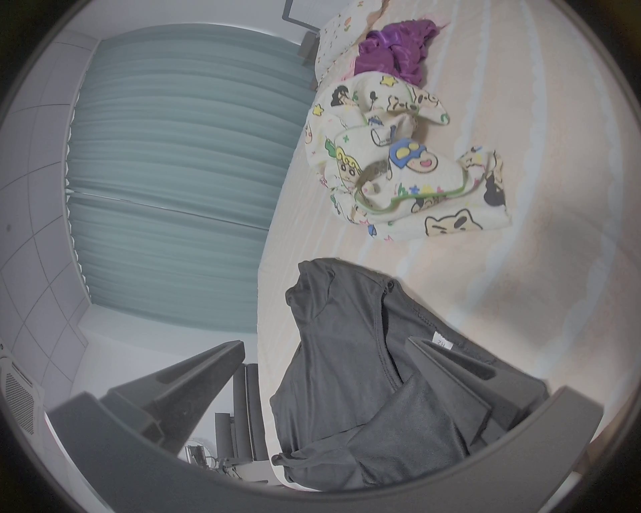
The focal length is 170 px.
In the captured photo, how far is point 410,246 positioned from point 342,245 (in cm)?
14.4

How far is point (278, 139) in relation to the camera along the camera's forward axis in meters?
1.265

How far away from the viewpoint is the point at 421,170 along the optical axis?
12.3 cm

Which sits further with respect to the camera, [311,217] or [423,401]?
[311,217]

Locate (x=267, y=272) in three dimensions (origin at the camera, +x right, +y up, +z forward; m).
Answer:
(-0.318, -0.095, 1.011)

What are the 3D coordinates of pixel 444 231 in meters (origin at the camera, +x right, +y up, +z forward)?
(0.108, 0.022, 0.130)

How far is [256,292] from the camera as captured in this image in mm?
2087

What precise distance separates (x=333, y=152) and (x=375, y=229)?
189 millimetres

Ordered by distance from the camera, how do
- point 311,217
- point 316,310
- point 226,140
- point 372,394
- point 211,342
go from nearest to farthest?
point 372,394 → point 316,310 → point 311,217 → point 226,140 → point 211,342

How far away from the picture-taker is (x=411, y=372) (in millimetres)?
137

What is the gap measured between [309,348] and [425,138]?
399 millimetres

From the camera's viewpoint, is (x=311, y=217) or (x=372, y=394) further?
(x=311, y=217)

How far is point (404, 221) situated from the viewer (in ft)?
0.523

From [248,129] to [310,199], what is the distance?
119.1 centimetres

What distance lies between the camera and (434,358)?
0.062 metres

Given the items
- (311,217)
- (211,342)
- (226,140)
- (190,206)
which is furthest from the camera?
(211,342)

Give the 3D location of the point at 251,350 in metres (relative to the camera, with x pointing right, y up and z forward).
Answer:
(-1.010, -1.377, 2.242)

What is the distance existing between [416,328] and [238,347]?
0.499ft

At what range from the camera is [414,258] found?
170 mm

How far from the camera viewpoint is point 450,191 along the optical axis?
0.372 ft

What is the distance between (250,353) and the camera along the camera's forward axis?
7.117 ft

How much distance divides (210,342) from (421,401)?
2675mm

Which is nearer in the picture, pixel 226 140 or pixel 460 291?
pixel 460 291
